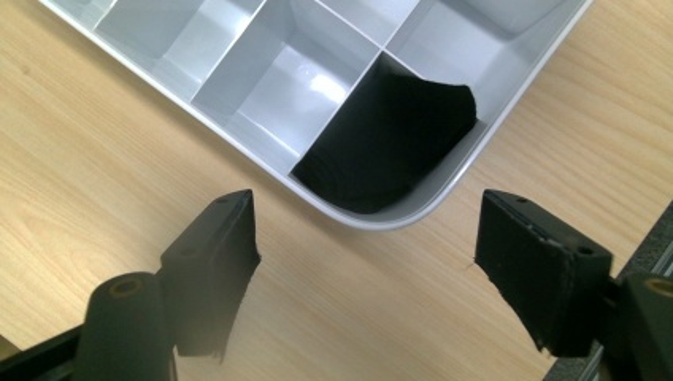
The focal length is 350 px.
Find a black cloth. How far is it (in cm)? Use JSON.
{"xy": [405, 116], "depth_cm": 19.2}
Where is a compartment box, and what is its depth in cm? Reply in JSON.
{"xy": [261, 64], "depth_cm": 21.0}
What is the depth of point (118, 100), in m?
0.23
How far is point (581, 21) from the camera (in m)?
0.22
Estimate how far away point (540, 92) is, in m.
0.22
